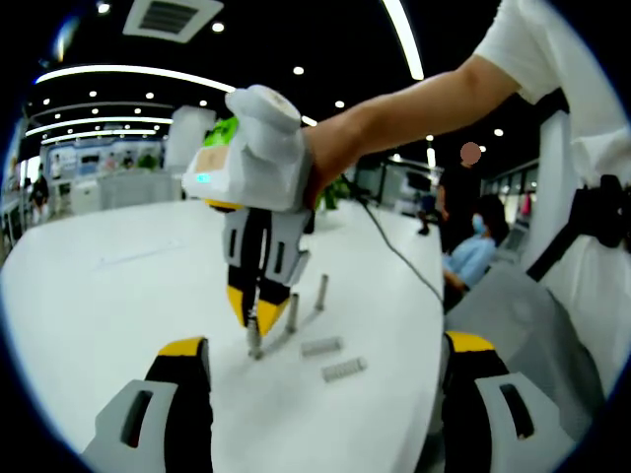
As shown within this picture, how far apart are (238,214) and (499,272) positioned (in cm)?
40.0

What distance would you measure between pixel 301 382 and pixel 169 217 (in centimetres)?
74.3

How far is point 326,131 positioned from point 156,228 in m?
0.620

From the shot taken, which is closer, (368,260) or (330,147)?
(330,147)

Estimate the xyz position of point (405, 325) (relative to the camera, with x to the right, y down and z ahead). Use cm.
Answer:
(13.7, 13.7, 30.4)

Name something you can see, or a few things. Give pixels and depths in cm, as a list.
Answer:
- pin (254, 340): 19.4 cm

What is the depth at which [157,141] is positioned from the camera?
3.551m

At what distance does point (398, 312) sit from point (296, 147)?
0.328 meters

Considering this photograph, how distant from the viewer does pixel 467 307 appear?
298mm

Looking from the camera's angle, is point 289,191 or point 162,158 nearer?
point 289,191

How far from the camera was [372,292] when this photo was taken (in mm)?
402

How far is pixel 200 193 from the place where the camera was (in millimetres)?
101

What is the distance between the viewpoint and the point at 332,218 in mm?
1065

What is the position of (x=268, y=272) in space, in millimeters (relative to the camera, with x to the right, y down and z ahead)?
(-44, 25, 168)

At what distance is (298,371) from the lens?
0.651 ft

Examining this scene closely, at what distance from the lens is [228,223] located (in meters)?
0.174

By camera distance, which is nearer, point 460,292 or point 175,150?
point 460,292

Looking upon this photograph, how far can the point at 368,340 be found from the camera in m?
0.264
